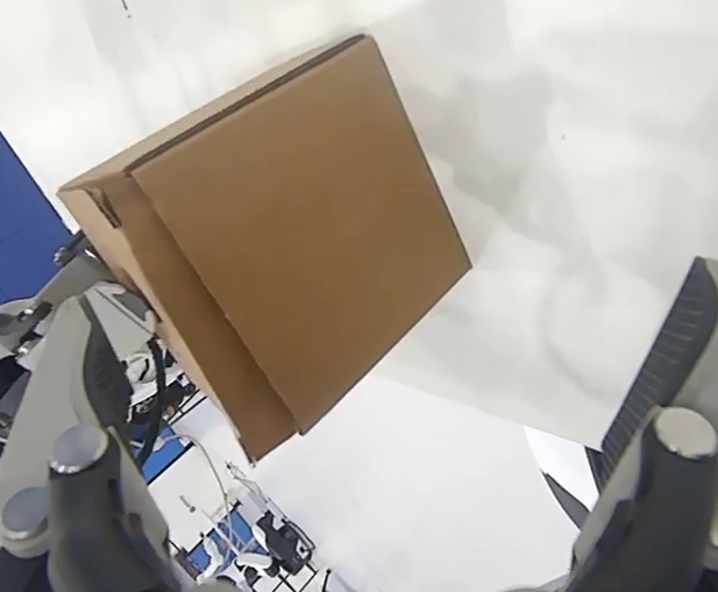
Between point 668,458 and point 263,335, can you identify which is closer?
point 668,458

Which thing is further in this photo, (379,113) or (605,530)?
(379,113)

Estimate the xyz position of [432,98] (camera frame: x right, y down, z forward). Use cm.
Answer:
(2.2, -5.4, 15.2)

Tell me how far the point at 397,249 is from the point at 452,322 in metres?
0.056

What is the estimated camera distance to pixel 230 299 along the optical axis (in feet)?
0.458

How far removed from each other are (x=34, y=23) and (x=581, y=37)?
1.157 feet

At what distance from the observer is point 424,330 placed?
0.753 ft

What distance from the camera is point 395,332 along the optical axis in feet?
0.560

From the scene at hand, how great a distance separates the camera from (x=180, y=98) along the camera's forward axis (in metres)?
0.252

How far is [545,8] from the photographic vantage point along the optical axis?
0.116 metres

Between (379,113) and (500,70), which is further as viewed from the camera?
(379,113)

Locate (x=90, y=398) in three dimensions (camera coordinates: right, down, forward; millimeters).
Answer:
(-45, 18, 96)

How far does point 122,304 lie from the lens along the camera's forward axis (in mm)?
234

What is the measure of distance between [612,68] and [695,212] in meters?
0.037

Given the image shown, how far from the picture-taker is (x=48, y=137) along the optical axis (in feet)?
1.523

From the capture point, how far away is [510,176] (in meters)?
0.150

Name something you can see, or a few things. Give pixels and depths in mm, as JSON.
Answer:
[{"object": "carton", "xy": [297, 223], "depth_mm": 148}]

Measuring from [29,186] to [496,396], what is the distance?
3.977 ft
